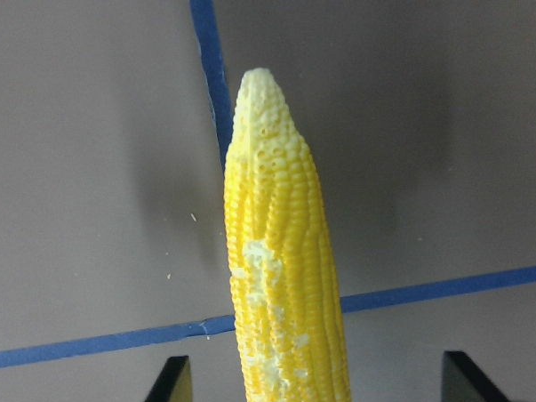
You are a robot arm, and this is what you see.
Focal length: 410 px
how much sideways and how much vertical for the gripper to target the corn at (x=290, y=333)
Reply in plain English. In the plane at right angles to the fingers, the tool must move to align with the corn at (x=290, y=333) by 0.9 cm left and 0.4 cm up.
